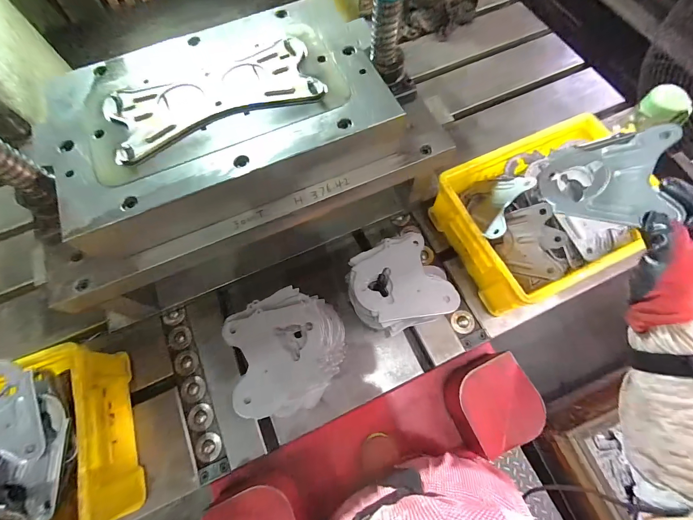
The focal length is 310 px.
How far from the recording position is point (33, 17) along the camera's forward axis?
1.407 meters

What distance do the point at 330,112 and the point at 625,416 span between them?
51.3 centimetres

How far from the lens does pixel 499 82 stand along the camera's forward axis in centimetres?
90.3

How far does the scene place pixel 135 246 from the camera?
1.510 feet

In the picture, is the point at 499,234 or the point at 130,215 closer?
the point at 130,215

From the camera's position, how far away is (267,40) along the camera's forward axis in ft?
1.617

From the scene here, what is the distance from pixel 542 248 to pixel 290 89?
476 millimetres

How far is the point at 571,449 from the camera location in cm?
110.4

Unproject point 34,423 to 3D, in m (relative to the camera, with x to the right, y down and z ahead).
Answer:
(-0.433, 0.227, 0.434)

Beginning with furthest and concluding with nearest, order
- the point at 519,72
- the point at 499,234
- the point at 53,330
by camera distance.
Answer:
the point at 519,72
the point at 53,330
the point at 499,234

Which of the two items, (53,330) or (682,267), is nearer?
(682,267)

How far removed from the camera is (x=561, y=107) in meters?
0.771

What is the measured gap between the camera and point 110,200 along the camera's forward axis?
0.398 meters

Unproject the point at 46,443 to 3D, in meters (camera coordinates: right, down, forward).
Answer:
(-0.416, 0.254, 0.433)

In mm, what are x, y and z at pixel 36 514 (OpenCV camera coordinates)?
(-403, 330, 405)

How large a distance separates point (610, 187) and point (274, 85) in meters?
0.474

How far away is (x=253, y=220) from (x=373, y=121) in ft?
0.758

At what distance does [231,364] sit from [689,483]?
596mm

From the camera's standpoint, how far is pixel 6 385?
1.475ft

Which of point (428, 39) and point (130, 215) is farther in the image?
point (428, 39)

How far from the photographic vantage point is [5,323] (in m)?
0.608

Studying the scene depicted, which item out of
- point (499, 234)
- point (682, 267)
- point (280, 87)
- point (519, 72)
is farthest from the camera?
point (519, 72)

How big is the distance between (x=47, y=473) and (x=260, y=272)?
40.3cm
